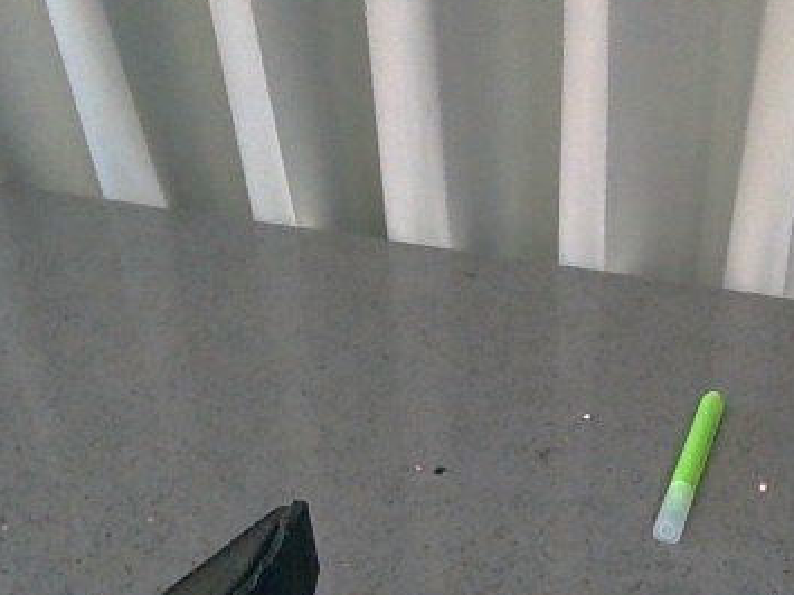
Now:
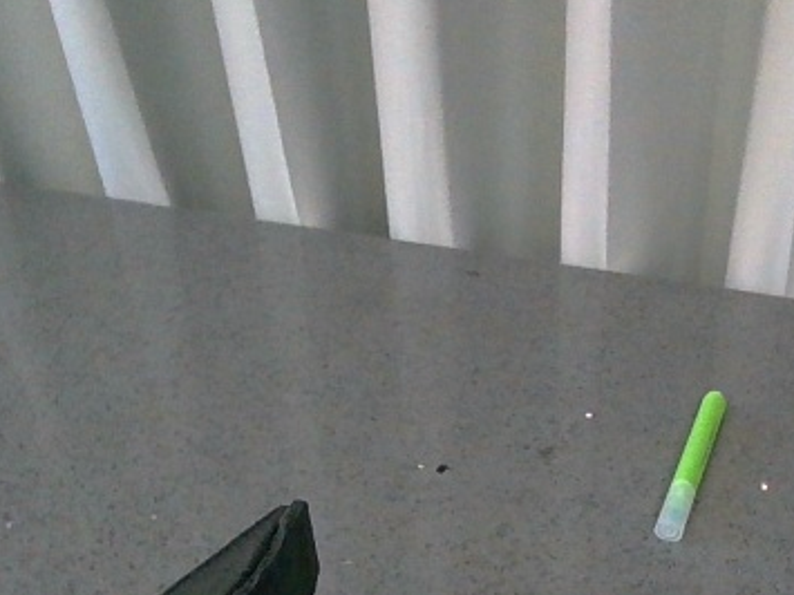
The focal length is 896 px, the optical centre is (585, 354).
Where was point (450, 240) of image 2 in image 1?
[448, 241]
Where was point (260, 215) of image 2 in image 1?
[257, 217]
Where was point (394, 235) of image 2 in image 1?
[392, 237]
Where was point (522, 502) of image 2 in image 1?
[520, 504]
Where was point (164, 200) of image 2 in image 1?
[161, 201]
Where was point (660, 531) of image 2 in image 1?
[659, 532]
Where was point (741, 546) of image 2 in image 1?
[739, 548]
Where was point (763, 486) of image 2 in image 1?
[762, 487]
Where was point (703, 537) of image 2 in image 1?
[701, 539]
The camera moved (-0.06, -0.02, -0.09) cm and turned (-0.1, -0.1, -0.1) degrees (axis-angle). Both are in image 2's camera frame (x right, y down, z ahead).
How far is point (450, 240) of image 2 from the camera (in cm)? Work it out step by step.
In image 1: (448, 241)
Lens distortion: small
Corrected for the turn = (448, 241) rotated by (0.1, 0.1, 0.1) degrees = (450, 239)
Disparity in y = 239 - 240 = -1 px, too small to triangulate
Estimated depth ≈ 76.8 cm
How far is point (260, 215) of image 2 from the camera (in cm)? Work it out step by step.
In image 1: (257, 217)
Lens distortion: small
Corrected for the turn = (257, 217) rotated by (0.1, 0.1, 0.1) degrees = (259, 215)
Disparity in x = 259 - 260 = -1 px, too small to triangulate
Estimated depth ≈ 81.2 cm
